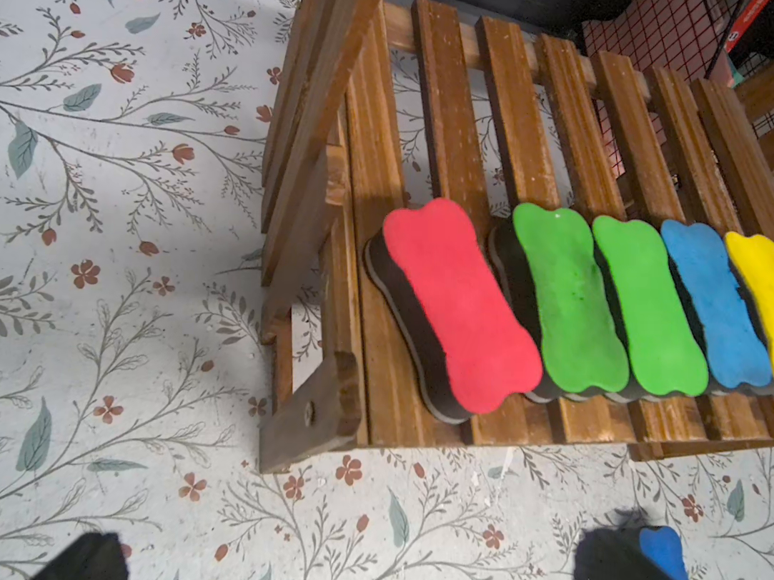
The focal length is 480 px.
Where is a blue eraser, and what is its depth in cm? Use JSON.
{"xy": [659, 540], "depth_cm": 32.2}
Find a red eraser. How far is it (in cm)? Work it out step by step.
Location: (492, 356)
Edges: (421, 209), (506, 397)
Apparent size = √((506 - 421)² + (397 - 209)²) = 206 px
Actual size ≈ 6.6 cm
Depth = focal length × actual size / apparent size = 480 × 6.6 / 206 = 15.4 cm
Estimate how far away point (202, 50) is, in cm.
38.1
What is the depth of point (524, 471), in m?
0.332
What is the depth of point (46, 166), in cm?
30.9
